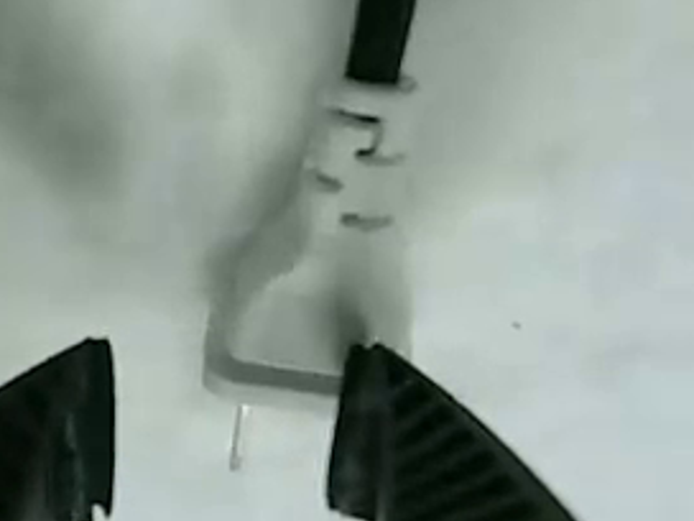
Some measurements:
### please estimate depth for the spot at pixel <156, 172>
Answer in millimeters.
Maybe 128 mm.

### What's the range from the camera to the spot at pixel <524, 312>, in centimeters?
Around 14.0 cm.

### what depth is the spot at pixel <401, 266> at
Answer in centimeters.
Maybe 13.5 cm.

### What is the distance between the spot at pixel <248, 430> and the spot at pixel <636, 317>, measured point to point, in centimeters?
Straight line: 4.9 cm.

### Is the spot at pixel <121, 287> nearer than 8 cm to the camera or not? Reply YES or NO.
NO

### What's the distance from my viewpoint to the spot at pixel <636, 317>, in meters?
The spot at pixel <636, 317> sits about 0.140 m away.

